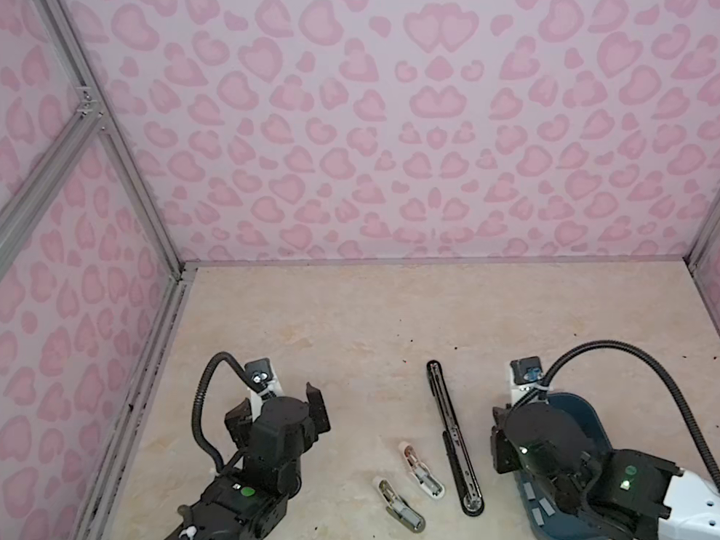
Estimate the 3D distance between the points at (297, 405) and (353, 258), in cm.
64.0
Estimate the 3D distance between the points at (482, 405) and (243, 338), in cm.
49.8
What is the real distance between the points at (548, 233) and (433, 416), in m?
0.508
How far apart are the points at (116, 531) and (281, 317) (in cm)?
47.6
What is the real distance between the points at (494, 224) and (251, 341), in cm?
57.7
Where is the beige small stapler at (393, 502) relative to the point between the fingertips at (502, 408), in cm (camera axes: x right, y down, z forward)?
-15.8, 16.5, 8.3
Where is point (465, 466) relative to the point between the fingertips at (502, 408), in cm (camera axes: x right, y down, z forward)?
-4.1, 11.6, 11.4
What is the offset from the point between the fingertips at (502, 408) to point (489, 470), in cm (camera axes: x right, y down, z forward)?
0.3, 13.0, 13.7
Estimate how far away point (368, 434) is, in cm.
96.4
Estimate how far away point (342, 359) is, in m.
1.074
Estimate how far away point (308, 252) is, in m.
1.254
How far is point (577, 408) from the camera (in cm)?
92.7
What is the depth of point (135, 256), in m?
1.123
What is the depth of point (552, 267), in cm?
123.1
